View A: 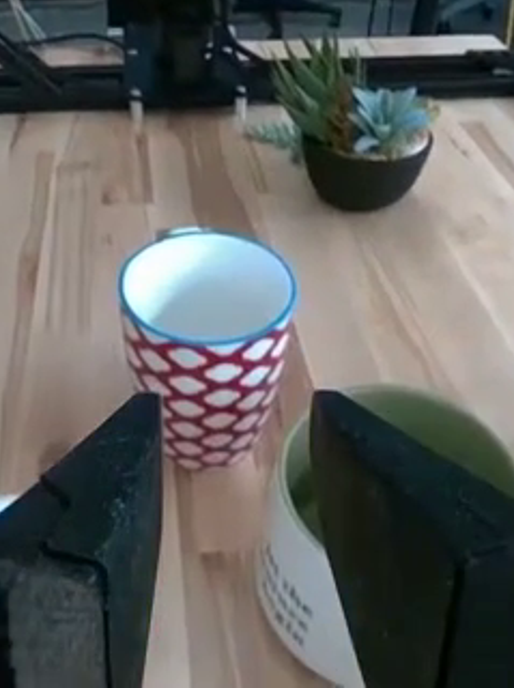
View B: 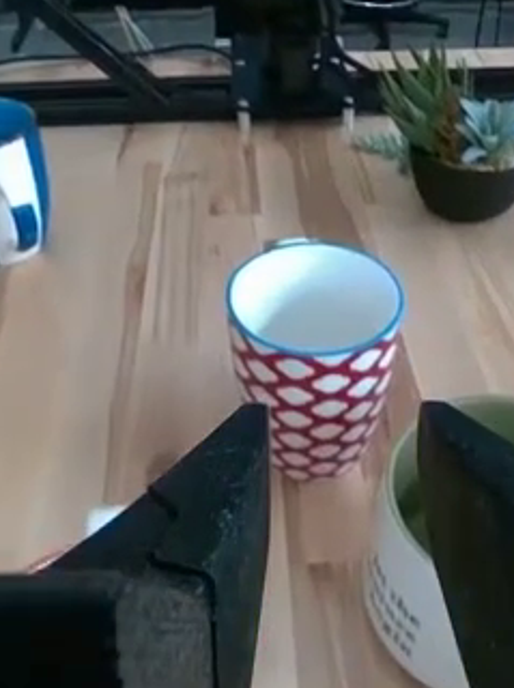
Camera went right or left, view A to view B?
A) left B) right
A)
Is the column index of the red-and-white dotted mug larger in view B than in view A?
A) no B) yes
B)
